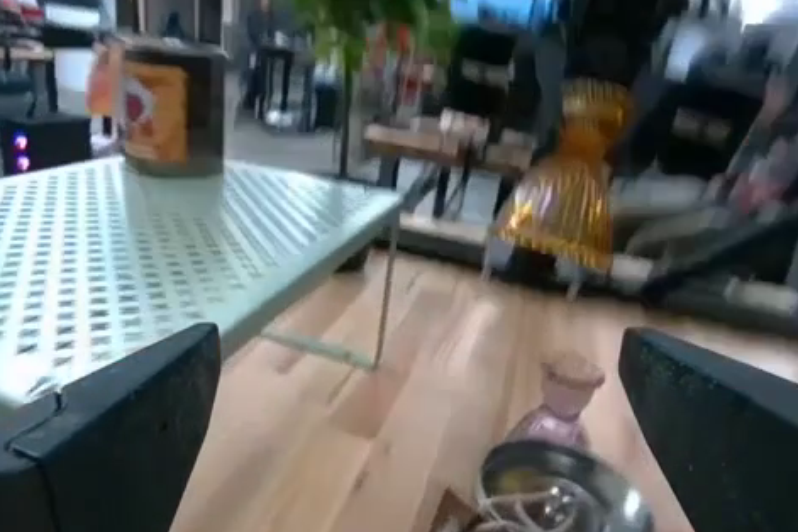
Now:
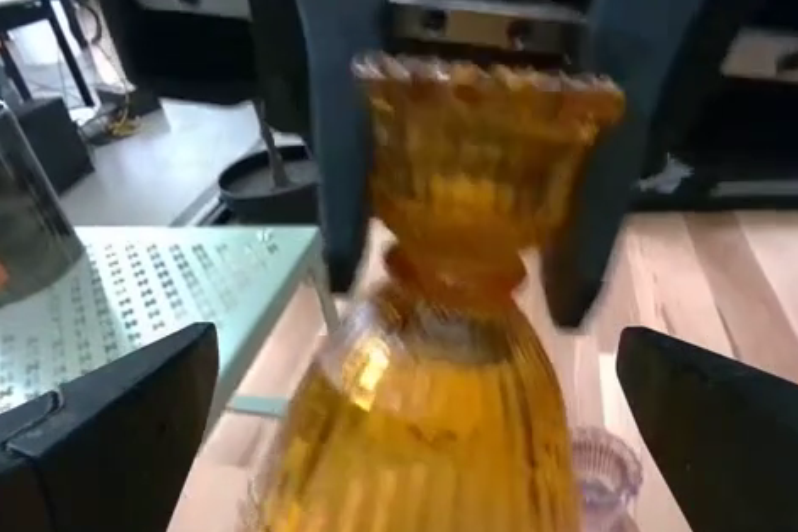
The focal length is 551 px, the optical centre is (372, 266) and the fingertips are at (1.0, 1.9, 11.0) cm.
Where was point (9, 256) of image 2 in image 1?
[192, 147]
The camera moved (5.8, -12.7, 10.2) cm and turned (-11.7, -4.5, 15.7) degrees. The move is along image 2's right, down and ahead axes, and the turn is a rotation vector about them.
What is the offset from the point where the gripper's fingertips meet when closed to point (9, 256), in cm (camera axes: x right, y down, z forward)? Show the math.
In image 1: (192, 147)
Lens distortion: small
Corrected for the turn = (192, 147) rotated by (11.7, 4.5, -15.7) degrees = (188, 79)
Shift in x = 188 - 9 = 179 px
Pixels from centre = 188 - 372 = -184 px
Depth = (focal length * move right - pixels from centre * move ahead) / shift = (551 * 5.8 - (-184) * 10.2) / 179 = (3195.8 - (-1876.8)) / 179 = 5072.6 / 179 = 28.3 cm
Right of the camera ~ -18.9 cm
Down from the camera ~ -0.5 cm
From the fingertips = (right, down, depth) - fingertips = (-18.9, -0.5, 28.3) - (1.0, 1.9, 11.0) = (-19.9, -2.4, 17.3) cm
Between the fingers? no
